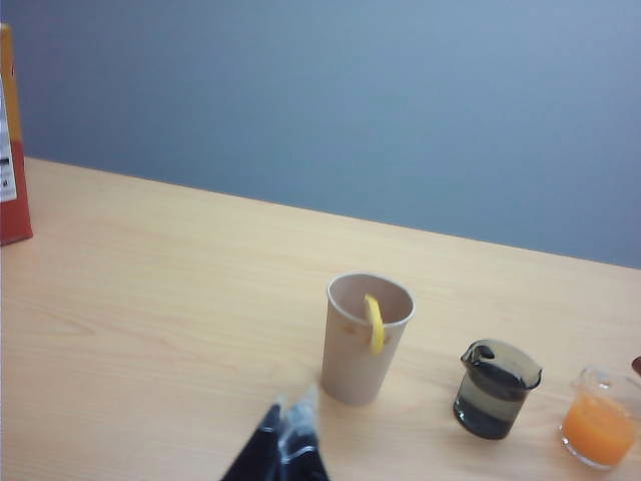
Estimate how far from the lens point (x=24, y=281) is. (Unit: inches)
18.4
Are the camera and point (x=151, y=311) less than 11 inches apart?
nope
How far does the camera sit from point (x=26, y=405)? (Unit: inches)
13.3
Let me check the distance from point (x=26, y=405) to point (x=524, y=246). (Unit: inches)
27.7
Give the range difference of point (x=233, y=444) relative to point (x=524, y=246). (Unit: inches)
-16.7
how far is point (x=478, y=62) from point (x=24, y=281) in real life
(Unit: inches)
24.6
